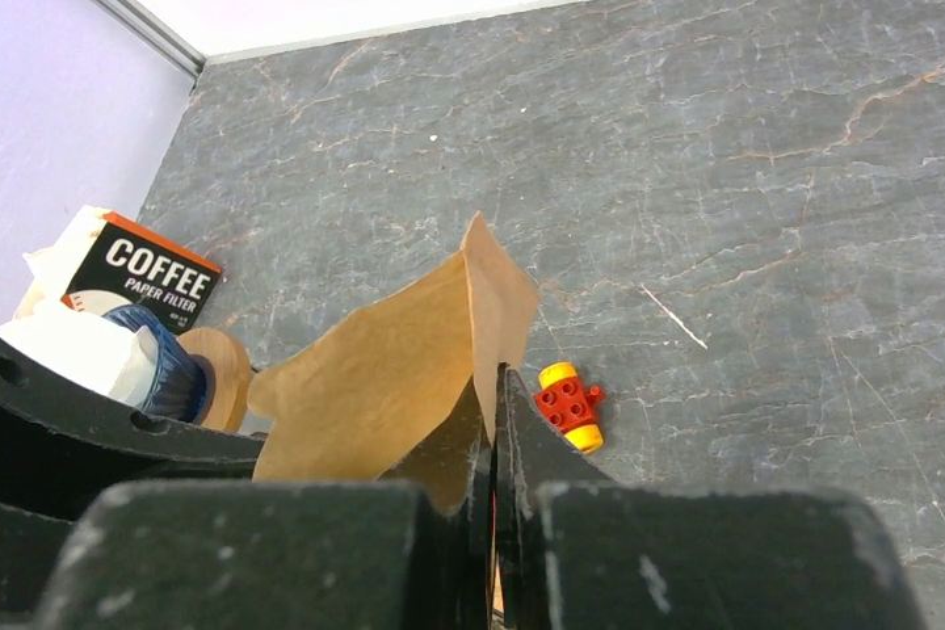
**Question:** Is the dripper located at (x=177, y=373) less than 10 centimetres from the gripper's fingertips? True or false?
**Answer:** false

